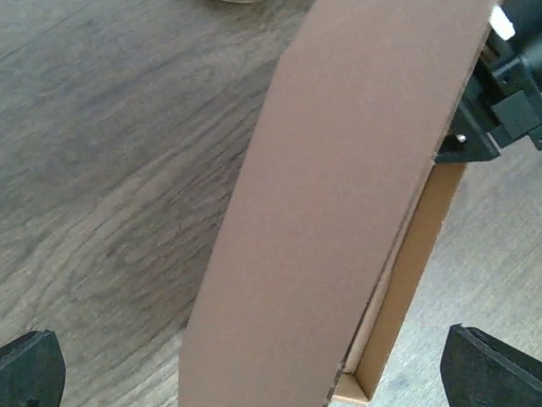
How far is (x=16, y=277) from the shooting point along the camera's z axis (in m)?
0.282

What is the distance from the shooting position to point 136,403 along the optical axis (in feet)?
0.922

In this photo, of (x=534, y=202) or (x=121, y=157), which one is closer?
(x=121, y=157)

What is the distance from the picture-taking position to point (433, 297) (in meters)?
0.340

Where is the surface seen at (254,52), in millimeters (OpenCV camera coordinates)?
(-15, -129, 355)

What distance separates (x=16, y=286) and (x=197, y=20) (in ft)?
0.831

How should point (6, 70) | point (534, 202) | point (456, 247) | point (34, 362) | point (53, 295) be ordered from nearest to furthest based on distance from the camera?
point (34, 362), point (53, 295), point (6, 70), point (456, 247), point (534, 202)

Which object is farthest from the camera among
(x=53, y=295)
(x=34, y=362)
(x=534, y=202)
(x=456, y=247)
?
(x=534, y=202)

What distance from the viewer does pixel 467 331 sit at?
0.090 metres

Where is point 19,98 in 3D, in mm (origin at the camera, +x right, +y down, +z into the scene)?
(-194, -81, 308)

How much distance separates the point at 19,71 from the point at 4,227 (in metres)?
0.123

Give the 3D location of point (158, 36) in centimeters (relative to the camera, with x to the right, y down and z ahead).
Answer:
(-9.4, -13.9, 34.1)

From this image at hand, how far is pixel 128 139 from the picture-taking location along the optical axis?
318 millimetres

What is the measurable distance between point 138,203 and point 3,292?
111 mm

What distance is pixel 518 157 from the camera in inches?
15.11

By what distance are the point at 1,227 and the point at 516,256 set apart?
0.410 m

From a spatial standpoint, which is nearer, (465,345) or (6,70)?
(465,345)

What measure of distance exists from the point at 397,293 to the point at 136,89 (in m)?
0.252

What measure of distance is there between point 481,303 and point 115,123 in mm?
328

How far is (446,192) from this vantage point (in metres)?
0.274

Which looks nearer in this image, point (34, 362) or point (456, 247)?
point (34, 362)

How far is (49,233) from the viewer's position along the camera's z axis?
293 millimetres

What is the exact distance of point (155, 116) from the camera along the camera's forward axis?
326 millimetres
